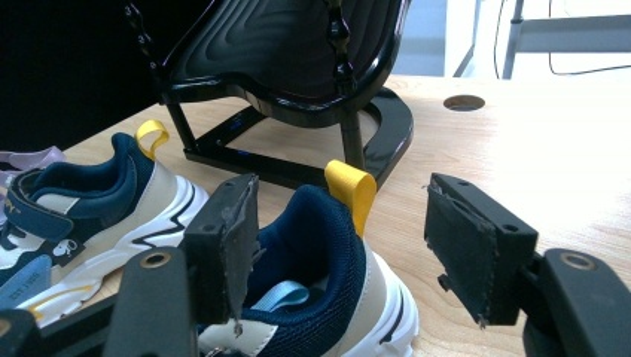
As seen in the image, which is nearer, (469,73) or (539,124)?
(539,124)

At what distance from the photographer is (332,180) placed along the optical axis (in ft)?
0.498

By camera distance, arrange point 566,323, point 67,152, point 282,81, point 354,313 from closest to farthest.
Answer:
1. point 566,323
2. point 354,313
3. point 282,81
4. point 67,152

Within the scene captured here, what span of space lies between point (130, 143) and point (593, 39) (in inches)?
69.13

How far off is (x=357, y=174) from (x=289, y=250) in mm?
64

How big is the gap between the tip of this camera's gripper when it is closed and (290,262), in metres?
0.087

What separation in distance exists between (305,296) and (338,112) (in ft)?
0.442

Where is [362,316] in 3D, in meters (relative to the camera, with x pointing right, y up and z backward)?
(0.023, -0.067, -0.156)

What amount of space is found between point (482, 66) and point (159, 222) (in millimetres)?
2210

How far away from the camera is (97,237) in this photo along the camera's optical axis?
253 millimetres

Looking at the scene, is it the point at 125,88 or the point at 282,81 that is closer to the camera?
the point at 282,81

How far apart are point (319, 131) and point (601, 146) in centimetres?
29.4

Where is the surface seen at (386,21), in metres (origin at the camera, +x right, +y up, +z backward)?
(0.059, 0.129, -0.266)

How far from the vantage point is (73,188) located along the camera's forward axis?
10.83 inches

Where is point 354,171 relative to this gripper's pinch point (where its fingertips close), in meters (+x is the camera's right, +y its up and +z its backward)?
(0.010, 0.009, -0.035)

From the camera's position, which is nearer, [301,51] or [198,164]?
[301,51]

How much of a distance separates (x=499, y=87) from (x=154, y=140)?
16.91 inches

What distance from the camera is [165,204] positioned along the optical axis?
0.916 feet

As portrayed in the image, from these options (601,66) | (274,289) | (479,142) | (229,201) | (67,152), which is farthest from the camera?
(601,66)

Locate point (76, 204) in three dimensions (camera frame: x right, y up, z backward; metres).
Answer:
(-0.174, -0.020, -0.235)

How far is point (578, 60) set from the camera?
1.751m

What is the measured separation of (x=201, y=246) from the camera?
71 mm

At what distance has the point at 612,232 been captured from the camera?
22.9cm

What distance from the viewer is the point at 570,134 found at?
327 millimetres

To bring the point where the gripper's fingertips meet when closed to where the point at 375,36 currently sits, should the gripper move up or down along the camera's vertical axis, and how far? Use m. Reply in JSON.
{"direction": "up", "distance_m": 0.121}

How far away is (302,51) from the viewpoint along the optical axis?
297 mm

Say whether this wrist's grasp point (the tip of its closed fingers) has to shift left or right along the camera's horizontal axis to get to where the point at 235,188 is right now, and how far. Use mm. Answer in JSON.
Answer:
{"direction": "left", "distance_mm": 32}
